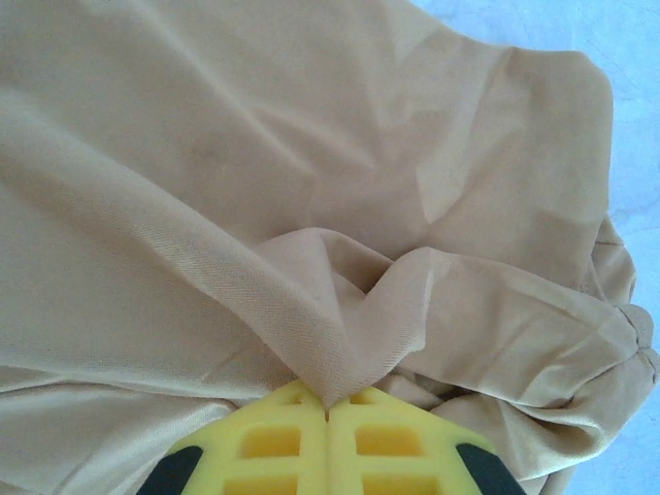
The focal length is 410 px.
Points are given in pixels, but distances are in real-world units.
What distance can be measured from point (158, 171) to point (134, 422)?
89 mm

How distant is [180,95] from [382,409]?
0.421ft

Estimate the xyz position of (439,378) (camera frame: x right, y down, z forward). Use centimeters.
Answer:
(5.4, 6.0, 18.8)

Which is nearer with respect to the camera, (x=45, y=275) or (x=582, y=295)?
(x=45, y=275)

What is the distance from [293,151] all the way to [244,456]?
123mm

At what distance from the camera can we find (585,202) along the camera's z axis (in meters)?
0.199

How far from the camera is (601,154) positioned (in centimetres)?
19.7

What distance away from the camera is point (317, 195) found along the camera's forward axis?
17.2cm

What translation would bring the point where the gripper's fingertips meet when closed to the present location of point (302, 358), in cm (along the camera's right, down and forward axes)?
(-0.6, -1.0, 0.0)

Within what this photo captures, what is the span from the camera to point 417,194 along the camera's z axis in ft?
0.619

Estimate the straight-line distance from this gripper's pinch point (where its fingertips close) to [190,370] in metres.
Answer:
0.061

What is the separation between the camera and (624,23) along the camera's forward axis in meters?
0.249

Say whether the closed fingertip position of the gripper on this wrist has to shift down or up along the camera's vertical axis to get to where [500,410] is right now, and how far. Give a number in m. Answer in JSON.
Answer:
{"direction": "down", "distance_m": 0.037}

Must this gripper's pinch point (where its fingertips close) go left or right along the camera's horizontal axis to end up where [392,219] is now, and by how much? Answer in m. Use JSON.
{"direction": "right", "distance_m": 0.030}

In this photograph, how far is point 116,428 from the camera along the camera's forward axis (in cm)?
13.8

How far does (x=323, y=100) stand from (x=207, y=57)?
4.9 centimetres

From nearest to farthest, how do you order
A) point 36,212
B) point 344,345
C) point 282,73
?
1. point 344,345
2. point 36,212
3. point 282,73

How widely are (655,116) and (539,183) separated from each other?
0.476 ft

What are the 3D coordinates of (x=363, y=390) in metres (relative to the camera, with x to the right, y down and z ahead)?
(0.008, 0.029, 0.083)

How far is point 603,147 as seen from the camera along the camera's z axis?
19.7 cm

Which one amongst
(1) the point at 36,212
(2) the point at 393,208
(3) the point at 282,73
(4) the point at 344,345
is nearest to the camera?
(4) the point at 344,345

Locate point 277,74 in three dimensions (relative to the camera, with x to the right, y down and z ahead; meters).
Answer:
(-0.019, -0.071, 0.164)

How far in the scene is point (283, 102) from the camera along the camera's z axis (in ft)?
0.541

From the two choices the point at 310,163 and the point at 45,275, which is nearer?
the point at 45,275

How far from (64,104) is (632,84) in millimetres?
318

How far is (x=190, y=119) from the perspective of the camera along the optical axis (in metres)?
0.149

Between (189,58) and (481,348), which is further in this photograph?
(481,348)
